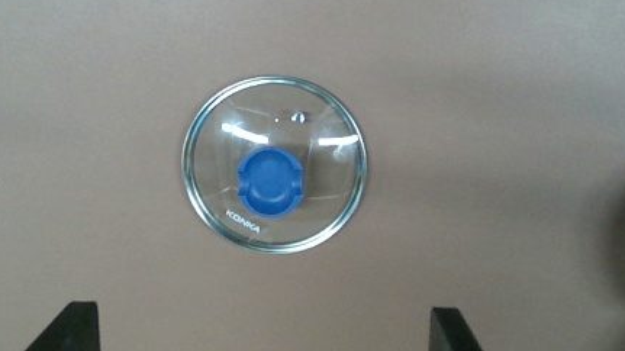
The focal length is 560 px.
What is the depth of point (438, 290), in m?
0.556
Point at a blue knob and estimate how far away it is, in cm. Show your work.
Pixel: (268, 171)
Edge pixels: (270, 147), (270, 216)
Size in the image = 216 − 147 = 69 px
Actual size ≈ 6.0 cm
Depth = focal length × actual size ÷ size in the image = 560 × 6.0 ÷ 69 = 48.7 cm
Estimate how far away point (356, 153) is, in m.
0.529
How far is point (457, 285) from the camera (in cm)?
55.4
